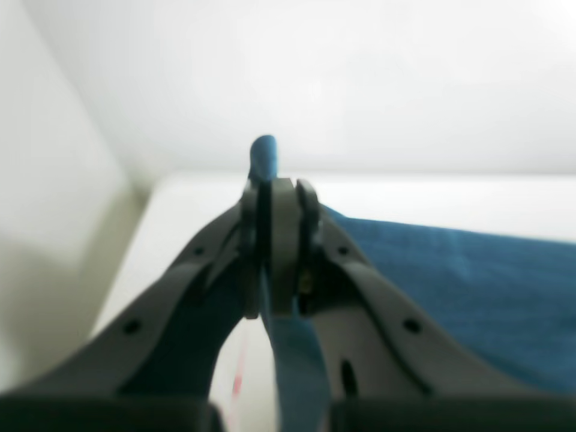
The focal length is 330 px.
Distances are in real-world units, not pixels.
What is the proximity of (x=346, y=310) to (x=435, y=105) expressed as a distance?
0.514 metres

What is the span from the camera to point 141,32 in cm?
47.7

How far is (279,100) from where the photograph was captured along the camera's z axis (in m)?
0.531

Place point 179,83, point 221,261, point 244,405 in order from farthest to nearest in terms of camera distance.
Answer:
point 179,83 > point 244,405 > point 221,261

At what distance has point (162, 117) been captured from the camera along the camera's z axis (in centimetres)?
57.7

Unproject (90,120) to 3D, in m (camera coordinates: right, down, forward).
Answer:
(-0.364, -0.176, 0.586)

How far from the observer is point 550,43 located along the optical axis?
0.431 meters

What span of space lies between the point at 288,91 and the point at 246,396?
438 mm

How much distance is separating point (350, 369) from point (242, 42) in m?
0.495

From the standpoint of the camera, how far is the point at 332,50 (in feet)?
1.531

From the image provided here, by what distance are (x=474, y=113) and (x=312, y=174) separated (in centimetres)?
27.9

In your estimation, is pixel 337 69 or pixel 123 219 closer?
pixel 337 69

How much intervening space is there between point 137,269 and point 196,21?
39.8cm

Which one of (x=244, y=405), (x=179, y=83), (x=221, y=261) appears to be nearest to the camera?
(x=221, y=261)

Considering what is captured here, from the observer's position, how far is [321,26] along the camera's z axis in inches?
17.58

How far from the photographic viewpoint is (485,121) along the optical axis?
0.517 m

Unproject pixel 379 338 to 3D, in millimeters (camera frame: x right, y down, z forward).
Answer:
(18, 24, 63)

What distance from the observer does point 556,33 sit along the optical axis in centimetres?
42.2

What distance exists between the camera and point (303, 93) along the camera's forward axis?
1.700 feet

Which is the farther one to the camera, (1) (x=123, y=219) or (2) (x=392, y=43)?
(1) (x=123, y=219)

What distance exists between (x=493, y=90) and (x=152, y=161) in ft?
1.957

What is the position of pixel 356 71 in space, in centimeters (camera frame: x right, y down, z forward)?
(9.9, -21.2, 48.5)

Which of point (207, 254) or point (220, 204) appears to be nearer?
point (207, 254)
